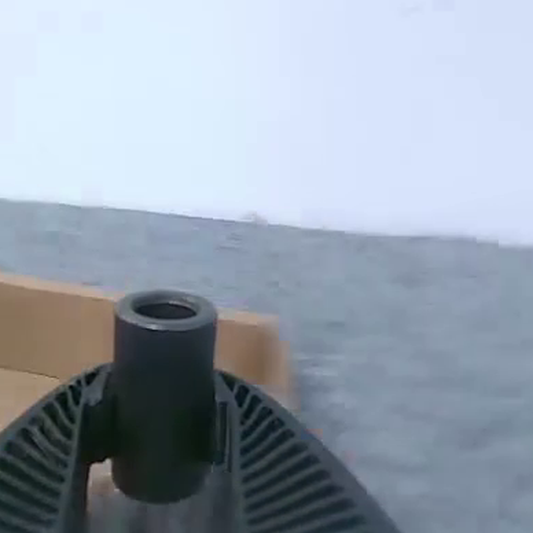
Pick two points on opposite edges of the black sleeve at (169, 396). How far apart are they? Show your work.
Physical span ~ 1.8 cm
Opposite edges: (114, 396), (214, 397)
Span in pixels = sqrt((214 - 114)**2 + (397 - 396)**2) = 100 px
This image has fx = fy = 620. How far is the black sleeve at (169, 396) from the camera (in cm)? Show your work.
Depth = focal length * physical span / span in pixels = 620 * 1.8 / 100 = 11.2 cm
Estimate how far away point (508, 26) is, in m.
0.29
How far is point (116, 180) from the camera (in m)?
0.35
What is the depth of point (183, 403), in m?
0.11
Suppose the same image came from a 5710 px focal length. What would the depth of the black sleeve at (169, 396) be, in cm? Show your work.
Depth = focal length * physical span / span in pixels = 5710 * 1.8 / 100 = 102.8 cm
